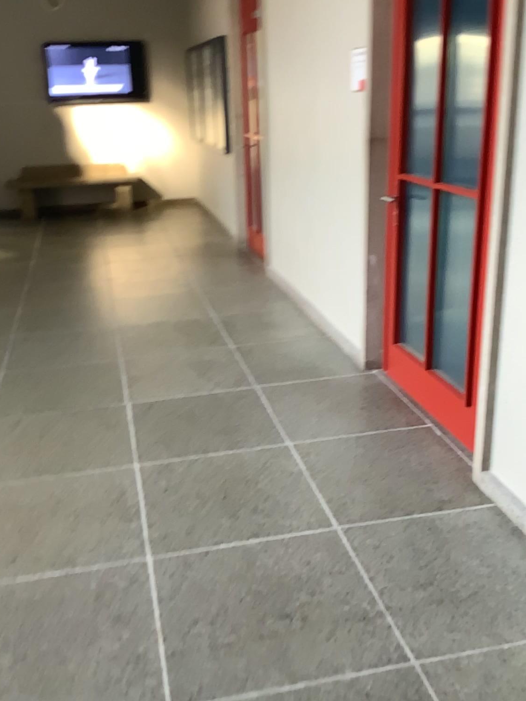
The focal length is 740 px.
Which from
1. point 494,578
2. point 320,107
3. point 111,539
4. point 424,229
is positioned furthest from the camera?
point 320,107

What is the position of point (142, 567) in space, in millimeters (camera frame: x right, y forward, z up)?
(-415, 2557, -745)

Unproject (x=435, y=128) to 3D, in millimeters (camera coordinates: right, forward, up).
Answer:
(898, 3821, 1159)

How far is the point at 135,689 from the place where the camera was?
2.06 metres

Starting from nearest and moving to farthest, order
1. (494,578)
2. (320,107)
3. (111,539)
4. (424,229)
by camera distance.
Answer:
(494,578), (111,539), (424,229), (320,107)

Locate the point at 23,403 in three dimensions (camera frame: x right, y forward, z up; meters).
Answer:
(-1.27, 3.89, -0.28)

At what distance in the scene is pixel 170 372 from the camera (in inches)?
167

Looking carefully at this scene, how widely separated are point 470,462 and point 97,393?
1989mm

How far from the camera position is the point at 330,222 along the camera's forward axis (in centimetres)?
439

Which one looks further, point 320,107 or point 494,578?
point 320,107

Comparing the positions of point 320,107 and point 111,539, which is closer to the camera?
point 111,539

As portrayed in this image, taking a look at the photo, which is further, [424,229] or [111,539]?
[424,229]

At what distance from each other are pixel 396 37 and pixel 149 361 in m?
2.25

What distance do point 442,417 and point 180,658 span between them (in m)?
1.69

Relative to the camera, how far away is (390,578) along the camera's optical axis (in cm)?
247

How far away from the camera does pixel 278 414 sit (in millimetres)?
3672

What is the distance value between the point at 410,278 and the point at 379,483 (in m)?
1.38

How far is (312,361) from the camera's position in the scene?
4314mm

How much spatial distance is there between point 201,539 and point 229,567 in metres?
0.20

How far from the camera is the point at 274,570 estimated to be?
252cm

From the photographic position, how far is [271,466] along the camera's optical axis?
10.4 ft

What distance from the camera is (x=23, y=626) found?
7.53 ft

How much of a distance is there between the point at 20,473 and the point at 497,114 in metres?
2.39
